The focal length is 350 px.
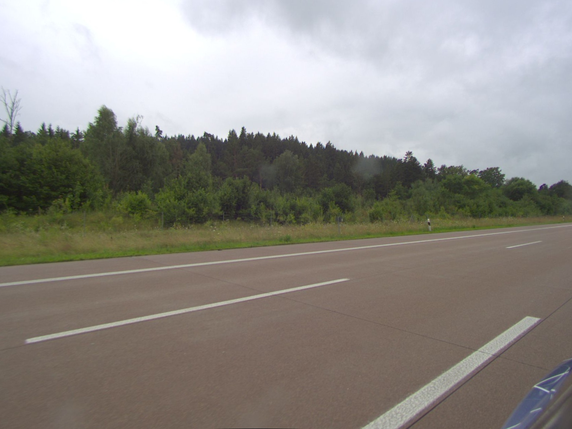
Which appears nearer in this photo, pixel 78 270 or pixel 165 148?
pixel 78 270

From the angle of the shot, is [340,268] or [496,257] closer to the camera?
[340,268]

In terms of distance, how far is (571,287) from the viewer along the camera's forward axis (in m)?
7.50

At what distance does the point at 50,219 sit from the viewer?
25455 millimetres

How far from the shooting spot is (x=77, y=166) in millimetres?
31303

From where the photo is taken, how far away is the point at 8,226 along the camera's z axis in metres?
23.7

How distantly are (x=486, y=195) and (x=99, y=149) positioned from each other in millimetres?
76224

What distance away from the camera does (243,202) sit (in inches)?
1519

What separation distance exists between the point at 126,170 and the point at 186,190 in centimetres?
1642

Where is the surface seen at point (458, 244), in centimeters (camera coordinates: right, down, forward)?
(784, 133, 1684)

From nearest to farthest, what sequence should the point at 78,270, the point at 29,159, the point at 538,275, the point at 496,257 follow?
1. the point at 78,270
2. the point at 538,275
3. the point at 496,257
4. the point at 29,159

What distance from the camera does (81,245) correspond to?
553 inches

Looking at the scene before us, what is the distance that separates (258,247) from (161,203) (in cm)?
1888

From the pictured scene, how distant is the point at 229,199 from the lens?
36390mm

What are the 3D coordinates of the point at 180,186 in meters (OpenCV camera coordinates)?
(-10.38, -2.61, 34.08)

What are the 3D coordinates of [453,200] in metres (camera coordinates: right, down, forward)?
(37.21, -3.10, 82.22)

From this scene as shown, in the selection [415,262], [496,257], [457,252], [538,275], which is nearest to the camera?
[538,275]

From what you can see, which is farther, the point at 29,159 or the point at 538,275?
the point at 29,159

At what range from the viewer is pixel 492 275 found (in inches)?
349

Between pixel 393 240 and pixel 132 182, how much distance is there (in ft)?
118

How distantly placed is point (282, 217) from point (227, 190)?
20.6 ft

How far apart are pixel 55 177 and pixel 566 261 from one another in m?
34.6

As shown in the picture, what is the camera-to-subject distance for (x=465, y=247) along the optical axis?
50.4ft
